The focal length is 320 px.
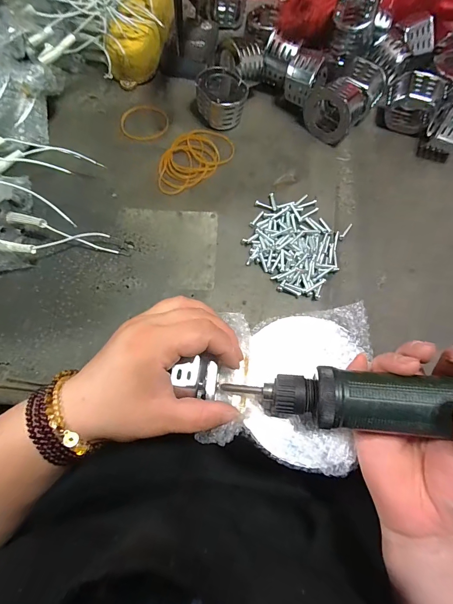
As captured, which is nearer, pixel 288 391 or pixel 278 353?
pixel 288 391

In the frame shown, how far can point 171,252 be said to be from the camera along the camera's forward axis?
0.31m

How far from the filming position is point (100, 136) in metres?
0.37

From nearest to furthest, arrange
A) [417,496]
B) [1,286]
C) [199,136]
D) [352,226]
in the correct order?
[417,496]
[1,286]
[352,226]
[199,136]

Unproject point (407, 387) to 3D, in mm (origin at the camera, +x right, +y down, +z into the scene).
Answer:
(118, 56, 208)

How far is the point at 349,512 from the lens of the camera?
0.28 meters

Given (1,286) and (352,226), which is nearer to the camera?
(1,286)

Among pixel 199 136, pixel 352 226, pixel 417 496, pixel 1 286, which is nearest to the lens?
pixel 417 496

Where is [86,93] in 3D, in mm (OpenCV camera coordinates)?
(-175, -260, 397)

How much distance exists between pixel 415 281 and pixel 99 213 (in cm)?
33.1

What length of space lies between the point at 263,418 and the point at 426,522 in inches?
6.83

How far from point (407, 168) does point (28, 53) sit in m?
0.42

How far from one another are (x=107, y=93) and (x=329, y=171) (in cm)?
28.9

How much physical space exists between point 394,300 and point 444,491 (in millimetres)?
170

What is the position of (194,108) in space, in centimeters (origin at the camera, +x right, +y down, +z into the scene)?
(-4.0, -23.9, 39.2)

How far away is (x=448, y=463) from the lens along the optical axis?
201mm

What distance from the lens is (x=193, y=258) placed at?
0.31 metres

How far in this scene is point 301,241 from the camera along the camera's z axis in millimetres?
321

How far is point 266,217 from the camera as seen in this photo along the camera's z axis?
1.097 ft

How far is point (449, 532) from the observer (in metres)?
0.20

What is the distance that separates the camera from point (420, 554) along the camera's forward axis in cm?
20.7

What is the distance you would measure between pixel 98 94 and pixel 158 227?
0.714 ft

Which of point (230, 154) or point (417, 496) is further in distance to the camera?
point (230, 154)
